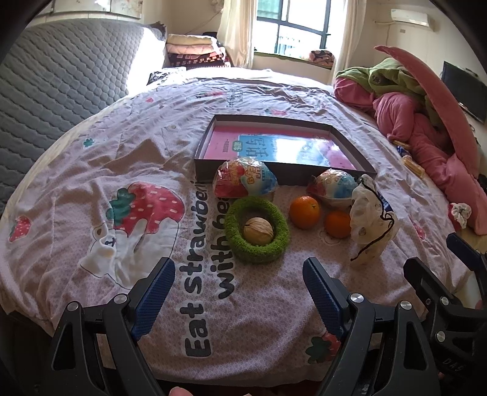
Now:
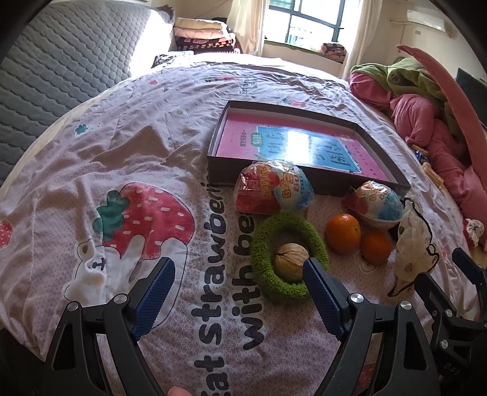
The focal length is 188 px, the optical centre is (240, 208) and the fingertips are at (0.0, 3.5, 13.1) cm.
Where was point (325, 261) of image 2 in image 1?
[285, 230]
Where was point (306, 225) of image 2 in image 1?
[268, 204]
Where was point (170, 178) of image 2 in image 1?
[167, 179]
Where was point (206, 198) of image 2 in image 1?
[193, 189]
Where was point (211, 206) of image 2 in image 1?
[197, 195]
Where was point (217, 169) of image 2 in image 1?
[203, 170]
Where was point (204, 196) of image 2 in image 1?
[192, 188]
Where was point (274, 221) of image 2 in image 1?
[242, 201]
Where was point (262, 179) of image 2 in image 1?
[232, 171]
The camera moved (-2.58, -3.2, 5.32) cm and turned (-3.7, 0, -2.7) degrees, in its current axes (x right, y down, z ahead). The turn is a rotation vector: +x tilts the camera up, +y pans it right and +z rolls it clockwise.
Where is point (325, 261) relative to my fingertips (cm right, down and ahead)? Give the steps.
Match in image 1: (285, 230)
Lens distortion: too large to triangulate
Depth by eye ≈ 14.6 cm
Right of the camera ≈ 7.3 cm
Down from the camera ≈ 4.5 cm
From the fingertips = (right, down, depth) - fingertips = (7.3, 4.5, 14.6) - (0.0, 3.5, 13.1) = (7.3, 1.0, 1.5) cm
Between the fingers? no
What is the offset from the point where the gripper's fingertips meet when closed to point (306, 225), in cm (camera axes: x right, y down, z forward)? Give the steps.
Match in image 1: (268, 204)
Lens distortion: too large to triangulate
Depth by eye ≈ 16.0 cm
Right of the camera ≈ 5.9 cm
Down from the camera ≈ 1.5 cm
From the fingertips = (right, down, depth) - fingertips = (5.9, 1.5, 16.0) - (0.0, 3.5, 13.1) = (5.9, -2.0, 2.9) cm
Between the fingers? no
